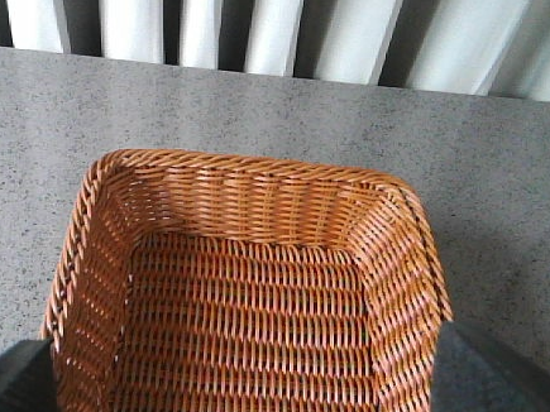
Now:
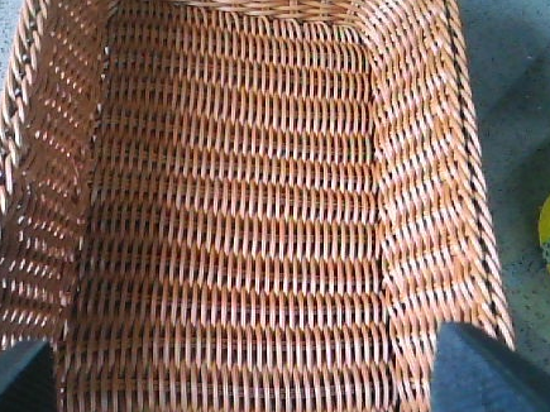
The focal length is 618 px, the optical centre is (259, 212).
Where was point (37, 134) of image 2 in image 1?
[68, 361]
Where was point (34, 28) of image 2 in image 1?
[72, 267]
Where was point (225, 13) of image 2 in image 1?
[233, 242]
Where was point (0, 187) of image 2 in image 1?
out of view
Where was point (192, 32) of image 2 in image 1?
[205, 259]
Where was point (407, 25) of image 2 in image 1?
[391, 250]
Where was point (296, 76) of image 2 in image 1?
[297, 295]
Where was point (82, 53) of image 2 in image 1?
[110, 283]
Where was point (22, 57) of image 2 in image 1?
[60, 293]
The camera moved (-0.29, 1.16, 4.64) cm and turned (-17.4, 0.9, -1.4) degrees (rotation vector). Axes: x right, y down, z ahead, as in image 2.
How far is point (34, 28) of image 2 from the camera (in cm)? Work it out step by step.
In image 1: (72, 267)
Lens distortion: small
Corrected for the turn = (72, 267) rotated by (17.4, -0.9, 1.4) degrees = (58, 72)
Disparity in y = 72 − 28 = 44 px
Pixels from centre = 72 − 212 = -140 px
Depth = (focal length × move down − pixels from centre × move ahead) / disparity = (618 × 1.16 − (-140) × 4.64) / 44 = (716.88 − (-649.6)) / 44 = 1366.48 / 44 = 31.1 cm
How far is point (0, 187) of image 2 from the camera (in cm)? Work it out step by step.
In image 1: out of view, so can't triangulate
Depth ≈ 27.7 cm
